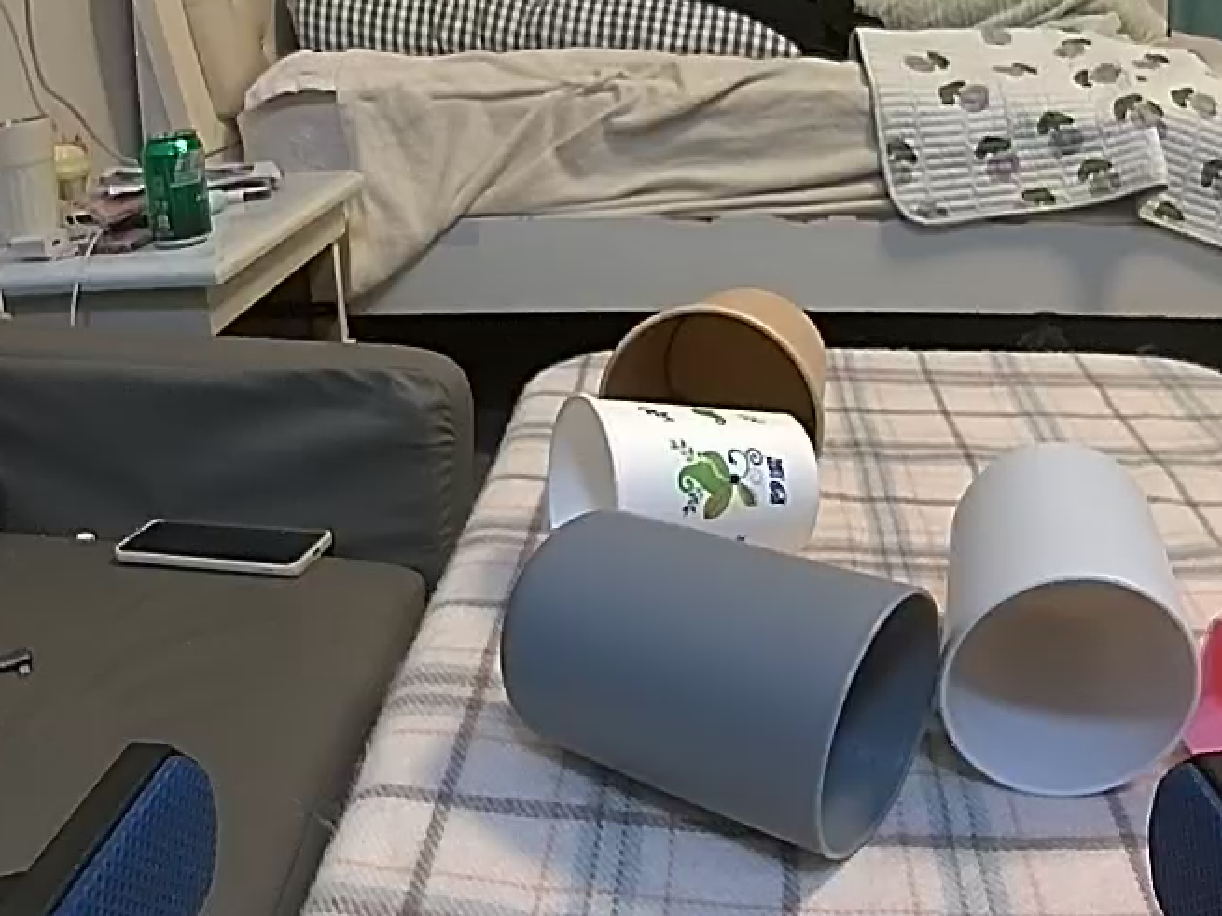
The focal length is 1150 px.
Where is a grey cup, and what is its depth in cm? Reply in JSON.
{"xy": [756, 683], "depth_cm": 26.0}
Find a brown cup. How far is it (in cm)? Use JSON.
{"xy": [735, 346], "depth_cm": 44.4}
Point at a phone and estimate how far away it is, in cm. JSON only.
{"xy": [176, 540], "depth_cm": 83.8}
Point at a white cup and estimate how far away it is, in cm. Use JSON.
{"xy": [1068, 683], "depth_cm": 30.2}
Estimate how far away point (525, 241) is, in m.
1.538
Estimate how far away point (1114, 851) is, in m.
0.273
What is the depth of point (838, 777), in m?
0.304
